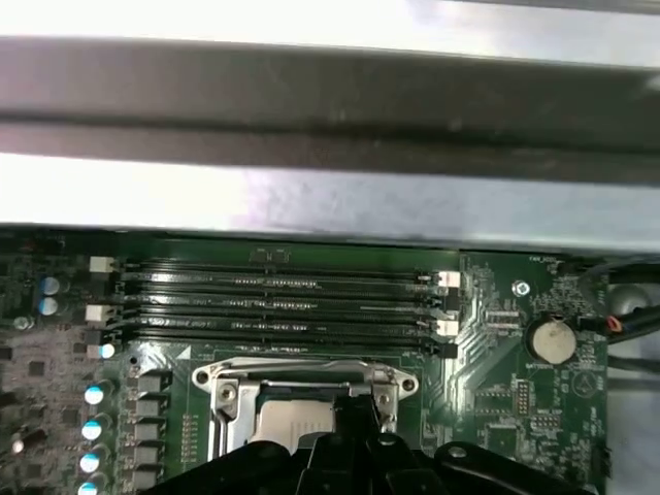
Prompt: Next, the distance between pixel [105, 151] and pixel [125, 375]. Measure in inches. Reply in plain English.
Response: Somewhere around 6.8 in.

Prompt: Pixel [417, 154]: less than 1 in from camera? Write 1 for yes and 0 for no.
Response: 0

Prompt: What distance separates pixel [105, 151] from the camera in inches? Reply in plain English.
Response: Looks like 1.6 in.

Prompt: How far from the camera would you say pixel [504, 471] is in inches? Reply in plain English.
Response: It's roughly 3.9 in from the lens.

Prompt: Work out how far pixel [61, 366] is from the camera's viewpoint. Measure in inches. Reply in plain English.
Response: Roughly 7.2 in from the viewpoint.

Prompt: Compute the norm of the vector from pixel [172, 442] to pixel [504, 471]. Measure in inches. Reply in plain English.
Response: Close to 5.7 in.

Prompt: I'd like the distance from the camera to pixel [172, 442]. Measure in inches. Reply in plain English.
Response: I'd say 7.2 in.

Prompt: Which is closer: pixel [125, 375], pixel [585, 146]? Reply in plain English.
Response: pixel [585, 146]

